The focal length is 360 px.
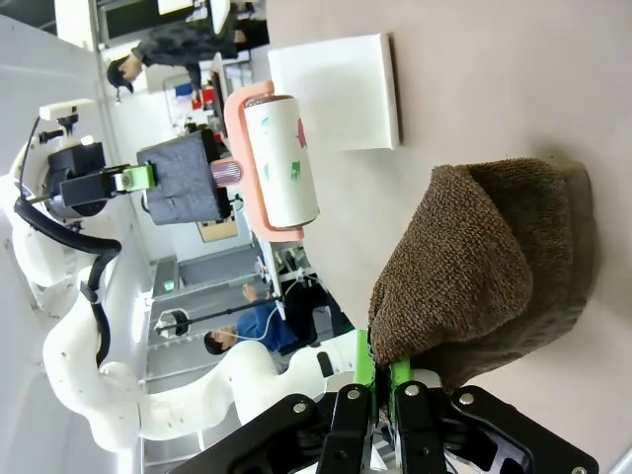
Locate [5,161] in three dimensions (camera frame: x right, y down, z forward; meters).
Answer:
(-2.269, -0.643, 1.925)

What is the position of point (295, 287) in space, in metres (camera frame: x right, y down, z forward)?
(-0.102, 0.272, 2.446)

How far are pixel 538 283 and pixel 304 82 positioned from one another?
0.837 ft

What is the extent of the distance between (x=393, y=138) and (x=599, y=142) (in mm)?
196

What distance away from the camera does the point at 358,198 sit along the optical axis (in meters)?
0.446

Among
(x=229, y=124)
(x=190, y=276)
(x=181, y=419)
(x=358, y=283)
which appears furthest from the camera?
(x=190, y=276)

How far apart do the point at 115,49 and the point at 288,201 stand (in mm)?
6263

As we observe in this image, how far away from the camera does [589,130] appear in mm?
131

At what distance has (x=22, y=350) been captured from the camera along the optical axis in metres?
1.721

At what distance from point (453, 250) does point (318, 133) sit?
24.0 cm

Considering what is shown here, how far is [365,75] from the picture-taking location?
284mm

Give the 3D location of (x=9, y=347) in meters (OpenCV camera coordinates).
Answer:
(-1.840, 0.605, 1.583)

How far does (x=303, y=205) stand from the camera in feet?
0.920

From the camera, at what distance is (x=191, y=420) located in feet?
2.166

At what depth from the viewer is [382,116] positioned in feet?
0.978

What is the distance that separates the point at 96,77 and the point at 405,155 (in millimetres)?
6082

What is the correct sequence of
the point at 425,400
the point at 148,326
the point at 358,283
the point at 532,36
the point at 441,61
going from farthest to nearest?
the point at 148,326 → the point at 358,283 → the point at 441,61 → the point at 532,36 → the point at 425,400

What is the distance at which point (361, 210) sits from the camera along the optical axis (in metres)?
0.447

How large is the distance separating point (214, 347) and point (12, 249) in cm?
172.3

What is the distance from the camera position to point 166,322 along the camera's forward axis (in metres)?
2.132

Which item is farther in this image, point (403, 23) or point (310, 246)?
point (310, 246)

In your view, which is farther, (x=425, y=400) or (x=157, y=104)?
(x=157, y=104)

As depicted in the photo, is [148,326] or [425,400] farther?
[148,326]
